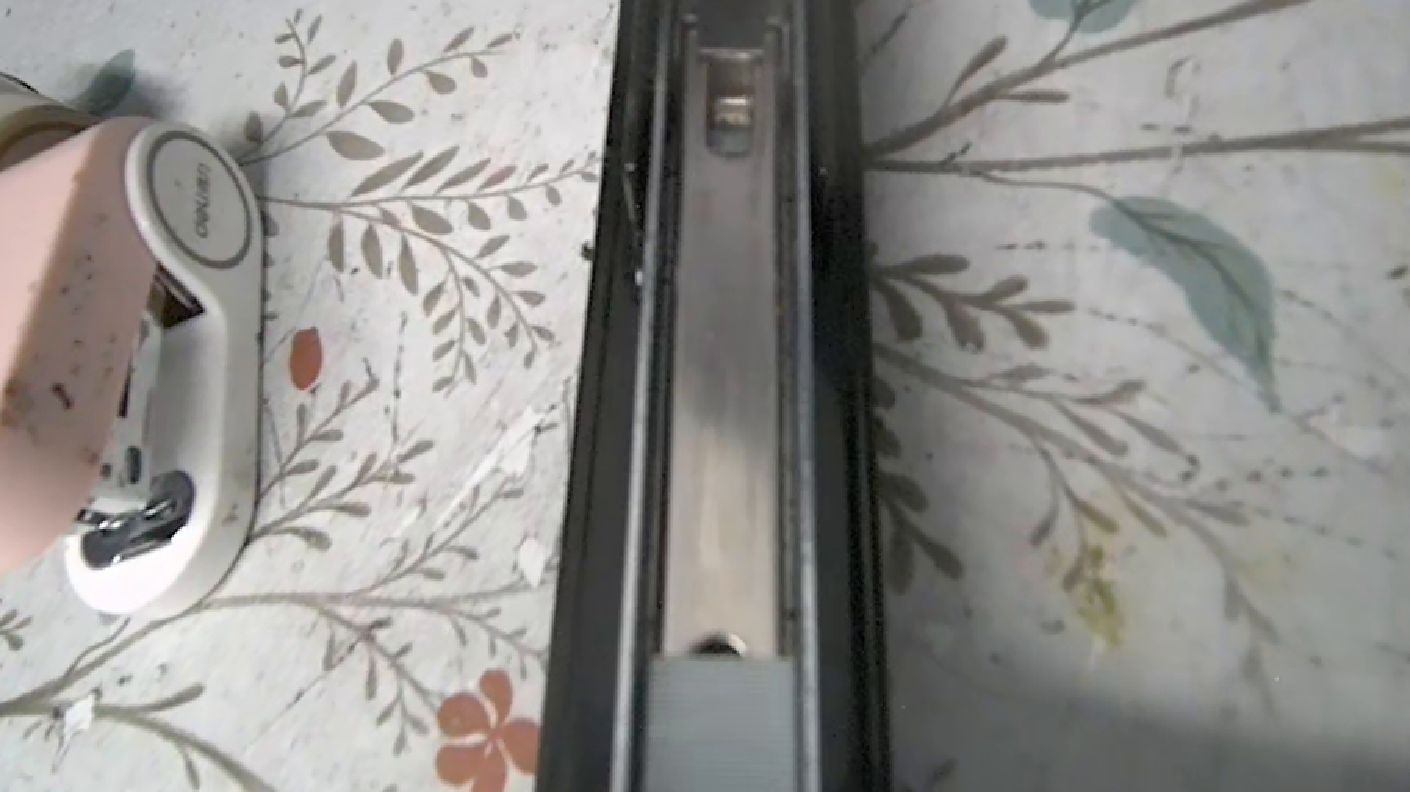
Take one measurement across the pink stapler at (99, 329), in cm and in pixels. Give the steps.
Real size ≈ 6.0 cm
Edges: (34, 556), (159, 124)
Size in the image = sqrt((159 - 34)^2 + (556 - 124)^2) = 450 px
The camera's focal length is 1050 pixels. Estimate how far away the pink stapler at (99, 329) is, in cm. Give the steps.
Distance = focal length * real size / size in the image = 1050 * 6.0 / 450 = 14.0 cm
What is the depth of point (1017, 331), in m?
0.122
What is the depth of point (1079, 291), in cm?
12.1
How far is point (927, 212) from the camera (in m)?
0.132
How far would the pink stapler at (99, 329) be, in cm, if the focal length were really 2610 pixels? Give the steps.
Distance = focal length * real size / size in the image = 2610 * 6.0 / 450 = 34.8 cm
